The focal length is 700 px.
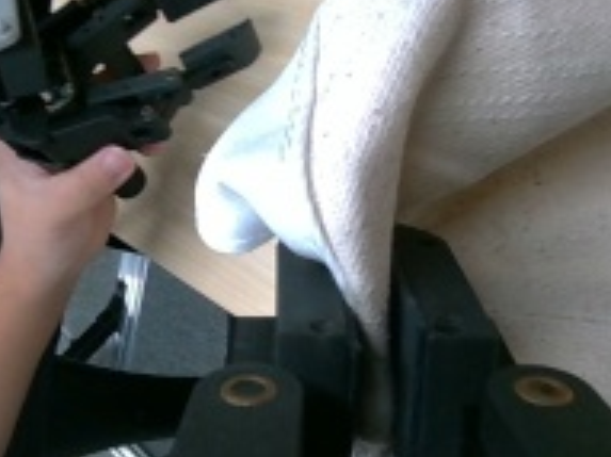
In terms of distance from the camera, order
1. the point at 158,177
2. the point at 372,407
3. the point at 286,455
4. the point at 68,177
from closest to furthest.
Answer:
the point at 286,455, the point at 372,407, the point at 68,177, the point at 158,177

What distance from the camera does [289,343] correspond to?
80mm

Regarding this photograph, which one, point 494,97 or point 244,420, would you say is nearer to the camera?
point 244,420

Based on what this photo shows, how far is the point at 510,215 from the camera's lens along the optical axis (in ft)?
0.424

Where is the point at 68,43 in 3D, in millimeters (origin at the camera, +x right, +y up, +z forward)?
(-122, 95, 356)

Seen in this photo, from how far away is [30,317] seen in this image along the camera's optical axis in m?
0.409

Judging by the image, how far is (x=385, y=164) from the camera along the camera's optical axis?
87 mm

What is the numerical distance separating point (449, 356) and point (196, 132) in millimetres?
386

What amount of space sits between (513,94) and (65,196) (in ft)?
1.018

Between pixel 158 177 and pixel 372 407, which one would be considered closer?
pixel 372 407

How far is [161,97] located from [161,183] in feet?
0.480

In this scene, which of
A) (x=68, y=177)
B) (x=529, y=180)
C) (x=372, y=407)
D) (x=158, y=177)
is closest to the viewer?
(x=372, y=407)

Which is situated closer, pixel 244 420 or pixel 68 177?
pixel 244 420

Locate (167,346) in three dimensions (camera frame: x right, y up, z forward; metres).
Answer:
(-0.328, -0.282, 1.650)

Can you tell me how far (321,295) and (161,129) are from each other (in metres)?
0.270

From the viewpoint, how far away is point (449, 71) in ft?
0.292

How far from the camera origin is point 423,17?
84 millimetres

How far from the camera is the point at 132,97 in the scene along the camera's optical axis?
337 millimetres

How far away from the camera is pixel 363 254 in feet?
0.291

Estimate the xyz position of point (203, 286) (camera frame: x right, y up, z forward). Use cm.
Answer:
(-6.7, -3.8, 45.4)

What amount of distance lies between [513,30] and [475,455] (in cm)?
5.2

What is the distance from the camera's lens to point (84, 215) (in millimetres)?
377
